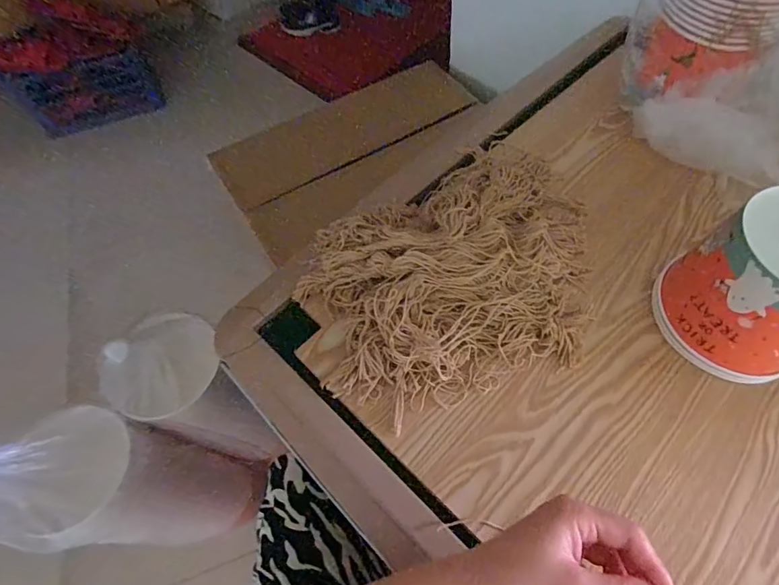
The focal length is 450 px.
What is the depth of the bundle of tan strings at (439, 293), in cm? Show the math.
Edge pixels: (323, 381), (584, 268)
Physical span ≈ 32.6 cm
Span in the image = √((584 - 323)² + (381 - 268)²) = 284 px
Distance = focal length · physical span / span in the image = 450 · 32.6 / 284 = 51.7 cm
